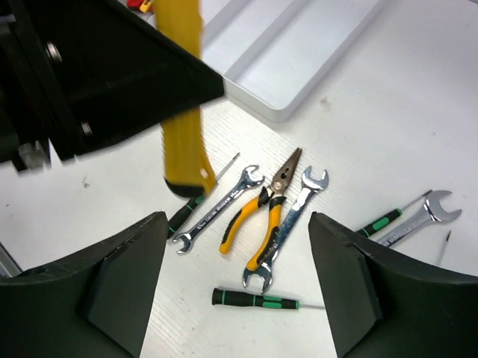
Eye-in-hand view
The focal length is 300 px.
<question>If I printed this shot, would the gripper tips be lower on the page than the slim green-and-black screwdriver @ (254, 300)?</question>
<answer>No.</answer>
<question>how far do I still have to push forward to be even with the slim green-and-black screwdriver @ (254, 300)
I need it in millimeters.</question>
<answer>Counting only the direction the gripper points, the slim green-and-black screwdriver @ (254, 300) is ahead of the jaw tips by 29 millimeters.</answer>
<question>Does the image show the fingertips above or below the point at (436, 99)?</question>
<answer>The fingertips appear below the point at (436, 99) in the image.</answer>
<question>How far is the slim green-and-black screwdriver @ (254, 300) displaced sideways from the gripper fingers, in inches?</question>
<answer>Measured left/right from the fingertips, the slim green-and-black screwdriver @ (254, 300) sits 0.8 inches right.</answer>
